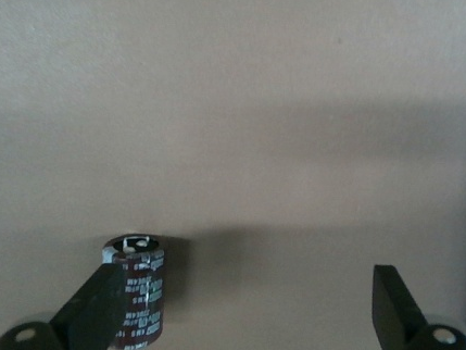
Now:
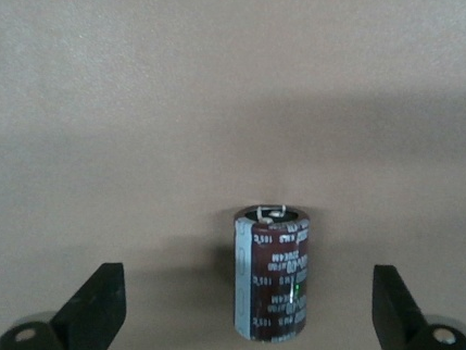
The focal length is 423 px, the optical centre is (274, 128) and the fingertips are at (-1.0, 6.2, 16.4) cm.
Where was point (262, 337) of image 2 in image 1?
[120, 345]
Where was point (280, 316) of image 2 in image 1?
[133, 329]
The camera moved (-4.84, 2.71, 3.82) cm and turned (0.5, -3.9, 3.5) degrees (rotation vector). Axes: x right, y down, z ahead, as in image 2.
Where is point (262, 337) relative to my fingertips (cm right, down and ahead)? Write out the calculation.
In image 1: (120, 345)
Lens distortion: small
Corrected for the turn = (120, 345) rotated by (-0.5, 3.9, -3.5) degrees = (165, 353)
Disparity in x = 165 - 262 = -97 px
Pixels from centre = 165 - 274 = -109 px
Depth = (focal length · move right - pixels from centre · move ahead) / disparity = (423 · (-4.84) - (-109) · 3.82) / (-97) = (-2047.32 - (-416.38)) / (-97) = -1630.94 / (-97) = 16.8 cm
Right of the camera = (x - centre x) · depth / focal length = (262 - 274) · 16.8 / 423 = -0.5 cm
Down from the camera = (y - centre y) · depth / focal length = (337 - 128) · 16.8 / 423 = 8.3 cm
Offset = (right, down, depth) - fingertips = (-0.5, 8.3, 16.8) - (-1.0, 6.2, 16.4) = (0.5, 2.1, 0.4) cm
If I closed now, would that point be between the fingertips? no
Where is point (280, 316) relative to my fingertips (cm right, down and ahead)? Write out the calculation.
In image 1: (133, 329)
Lens distortion: small
Corrected for the turn = (133, 329) rotated by (-0.5, 3.9, -3.5) degrees = (176, 337)
Disparity in x = 176 - 280 = -104 px
Pixels from centre = 176 - 274 = -98 px
Depth = (focal length · move right - pixels from centre · move ahead) / disparity = (423 · (-4.84) - (-98) · 3.82) / (-104) = (-2047.32 - (-374.36)) / (-104) = -1672.96 / (-104) = 16.1 cm
Right of the camera = (x - centre x) · depth / focal length = (280 - 274) · 16.1 / 423 = 0.2 cm
Down from the camera = (y - centre y) · depth / focal length = (316 - 128) · 16.1 / 423 = 7.2 cm
Offset = (right, down, depth) - fingertips = (0.2, 7.2, 16.1) - (-1.0, 6.2, 16.4) = (1.2, 1.0, -0.3) cm
If I closed now, would that point be between the fingertips? maybe
